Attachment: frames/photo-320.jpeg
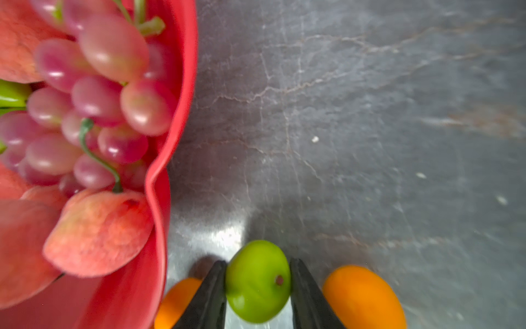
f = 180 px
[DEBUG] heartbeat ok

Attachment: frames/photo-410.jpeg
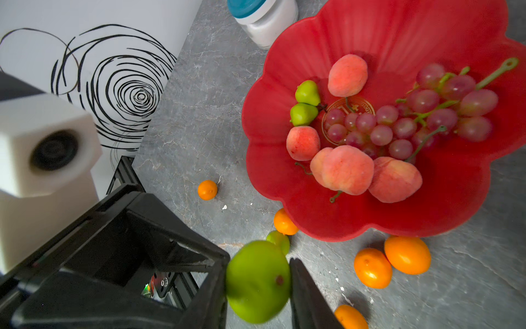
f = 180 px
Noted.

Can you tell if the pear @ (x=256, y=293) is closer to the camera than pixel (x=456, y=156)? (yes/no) yes
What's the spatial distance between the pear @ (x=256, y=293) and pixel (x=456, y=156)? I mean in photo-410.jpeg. 18.4 centimetres
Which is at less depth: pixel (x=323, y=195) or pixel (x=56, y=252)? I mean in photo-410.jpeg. pixel (x=56, y=252)
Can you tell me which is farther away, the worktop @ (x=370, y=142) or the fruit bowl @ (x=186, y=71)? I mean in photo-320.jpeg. the worktop
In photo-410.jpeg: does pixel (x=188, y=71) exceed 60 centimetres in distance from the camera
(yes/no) no
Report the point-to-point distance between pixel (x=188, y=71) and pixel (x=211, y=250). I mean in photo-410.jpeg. 44.6 centimetres
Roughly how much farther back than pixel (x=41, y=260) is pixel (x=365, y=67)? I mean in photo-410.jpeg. 9.9 centimetres
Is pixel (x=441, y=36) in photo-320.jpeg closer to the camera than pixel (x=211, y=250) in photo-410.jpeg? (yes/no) yes
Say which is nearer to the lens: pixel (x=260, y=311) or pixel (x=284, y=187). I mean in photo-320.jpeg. pixel (x=260, y=311)
